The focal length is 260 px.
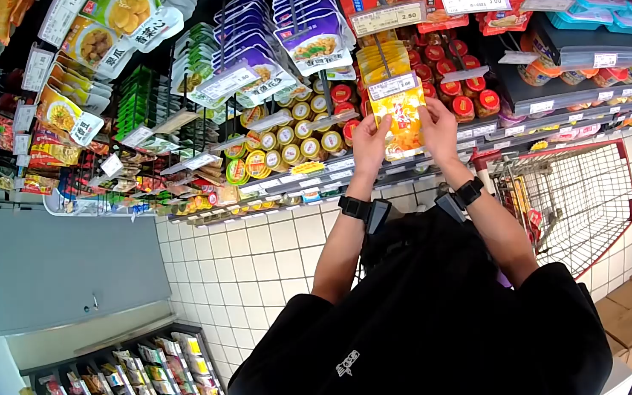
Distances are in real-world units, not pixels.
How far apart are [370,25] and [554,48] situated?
14.97 inches

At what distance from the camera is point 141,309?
6.181ft

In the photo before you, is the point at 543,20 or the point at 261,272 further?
the point at 261,272

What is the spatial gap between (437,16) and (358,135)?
29.2 centimetres

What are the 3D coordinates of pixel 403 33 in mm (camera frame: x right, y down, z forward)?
(256, -497, 655)

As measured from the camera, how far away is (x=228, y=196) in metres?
1.47

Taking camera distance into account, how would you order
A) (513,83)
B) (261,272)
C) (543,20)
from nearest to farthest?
(543,20) < (513,83) < (261,272)

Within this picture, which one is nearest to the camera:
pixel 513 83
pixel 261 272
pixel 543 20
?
pixel 543 20

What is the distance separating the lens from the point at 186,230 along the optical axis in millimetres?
2147

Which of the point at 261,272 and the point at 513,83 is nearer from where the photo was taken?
the point at 513,83

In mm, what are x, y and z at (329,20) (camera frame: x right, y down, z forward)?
(16, -277, 345)

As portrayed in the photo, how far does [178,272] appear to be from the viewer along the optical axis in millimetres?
2189

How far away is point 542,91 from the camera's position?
511 millimetres

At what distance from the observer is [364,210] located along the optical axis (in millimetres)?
498

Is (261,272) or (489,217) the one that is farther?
(261,272)

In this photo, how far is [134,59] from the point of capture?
53.3 centimetres

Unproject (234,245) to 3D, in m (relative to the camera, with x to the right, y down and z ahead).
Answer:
(-0.641, 0.375, 1.989)

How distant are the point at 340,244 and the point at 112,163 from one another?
1.781 feet

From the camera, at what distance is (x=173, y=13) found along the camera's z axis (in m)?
0.24

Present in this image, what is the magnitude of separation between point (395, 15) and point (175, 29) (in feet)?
0.96

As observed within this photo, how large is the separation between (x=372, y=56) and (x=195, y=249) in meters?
2.12

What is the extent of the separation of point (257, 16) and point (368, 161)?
0.35 meters

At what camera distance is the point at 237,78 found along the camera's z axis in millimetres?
364
